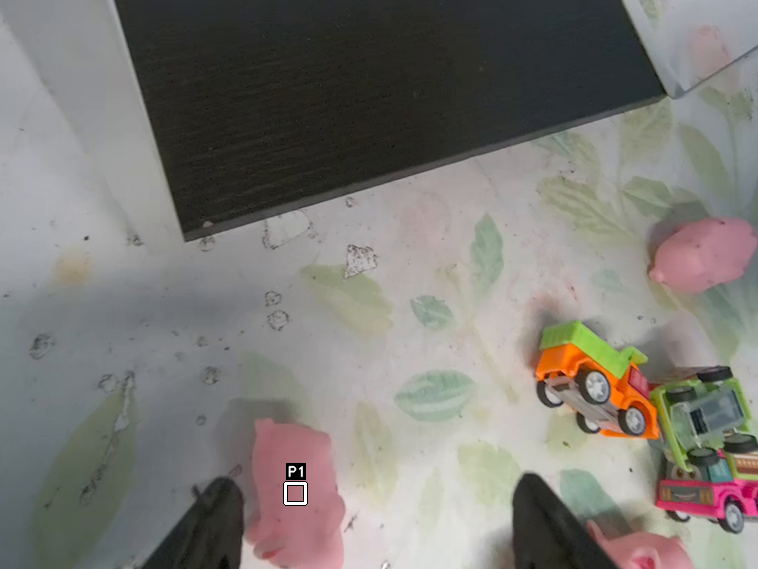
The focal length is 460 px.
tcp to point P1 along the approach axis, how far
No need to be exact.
3 cm

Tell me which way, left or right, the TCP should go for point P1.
left

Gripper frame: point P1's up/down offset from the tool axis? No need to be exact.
down: 5 cm

